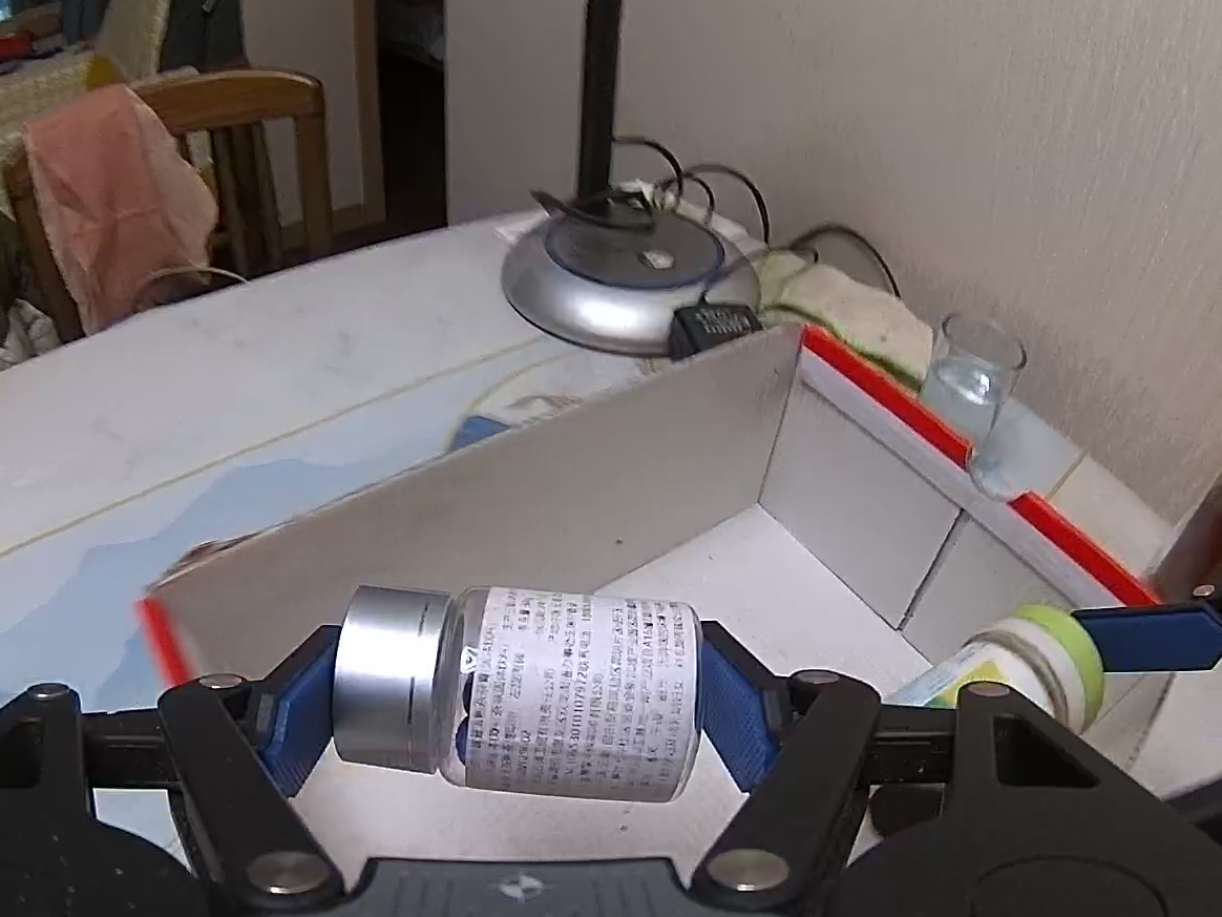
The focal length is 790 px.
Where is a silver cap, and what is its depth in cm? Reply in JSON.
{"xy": [396, 636], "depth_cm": 12.9}
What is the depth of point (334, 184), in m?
2.089
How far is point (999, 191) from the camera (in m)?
0.472
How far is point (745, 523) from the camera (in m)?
0.375
